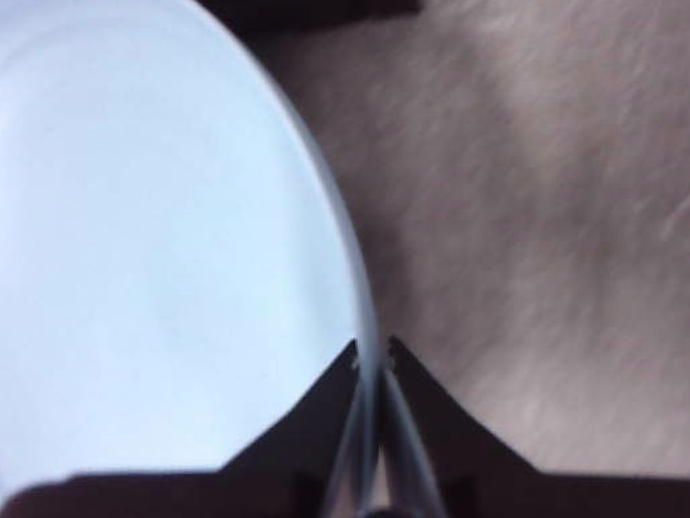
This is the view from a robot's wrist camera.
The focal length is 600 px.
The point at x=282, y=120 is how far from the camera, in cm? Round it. 14 cm
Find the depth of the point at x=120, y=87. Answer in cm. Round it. 17 cm
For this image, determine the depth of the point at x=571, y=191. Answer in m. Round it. 0.17 m
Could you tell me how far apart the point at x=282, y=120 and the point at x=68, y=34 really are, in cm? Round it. 8 cm
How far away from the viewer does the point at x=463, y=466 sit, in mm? 81 mm
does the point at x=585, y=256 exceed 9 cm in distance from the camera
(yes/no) yes
